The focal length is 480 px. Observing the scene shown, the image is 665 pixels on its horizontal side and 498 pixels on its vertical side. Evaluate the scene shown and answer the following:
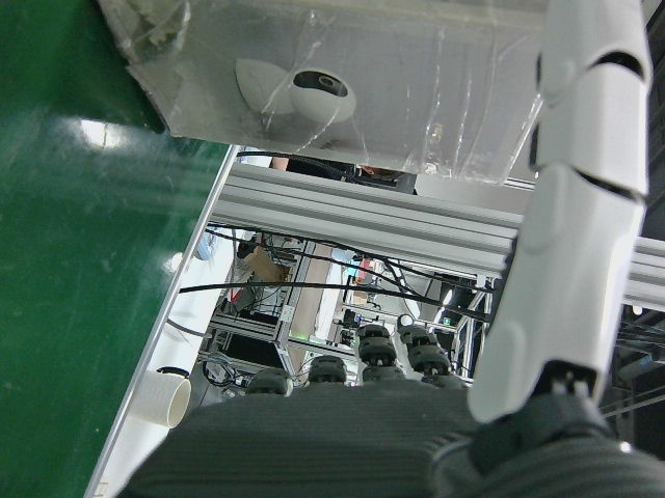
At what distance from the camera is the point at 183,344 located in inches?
40.61

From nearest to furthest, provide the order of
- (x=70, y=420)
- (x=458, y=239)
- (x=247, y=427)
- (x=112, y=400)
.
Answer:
(x=247, y=427), (x=70, y=420), (x=112, y=400), (x=458, y=239)

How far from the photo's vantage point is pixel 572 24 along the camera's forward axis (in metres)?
0.083

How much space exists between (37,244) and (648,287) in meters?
0.473

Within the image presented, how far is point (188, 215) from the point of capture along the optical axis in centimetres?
28.6

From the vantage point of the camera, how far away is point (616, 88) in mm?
79

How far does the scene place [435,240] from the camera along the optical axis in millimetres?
460

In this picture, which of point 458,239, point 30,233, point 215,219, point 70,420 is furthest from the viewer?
point 215,219

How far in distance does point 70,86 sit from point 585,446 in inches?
6.73

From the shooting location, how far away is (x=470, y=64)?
15.1cm

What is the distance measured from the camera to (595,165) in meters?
0.076

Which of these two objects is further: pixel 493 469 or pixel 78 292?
pixel 78 292

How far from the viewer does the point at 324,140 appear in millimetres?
207

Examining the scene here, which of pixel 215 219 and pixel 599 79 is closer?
pixel 599 79

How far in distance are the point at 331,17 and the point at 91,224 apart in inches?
4.71

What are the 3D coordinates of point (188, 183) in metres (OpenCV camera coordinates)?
(-0.083, -0.040, 0.275)

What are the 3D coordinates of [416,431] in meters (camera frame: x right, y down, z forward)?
(0.015, 0.033, 0.089)

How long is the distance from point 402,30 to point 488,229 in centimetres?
34.0

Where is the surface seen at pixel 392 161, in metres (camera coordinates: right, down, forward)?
(0.026, -0.040, 0.213)

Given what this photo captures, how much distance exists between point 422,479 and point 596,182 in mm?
55

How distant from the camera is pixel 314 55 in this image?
15.9 centimetres

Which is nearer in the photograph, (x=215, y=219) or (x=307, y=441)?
(x=307, y=441)

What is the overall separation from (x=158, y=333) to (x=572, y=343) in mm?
255
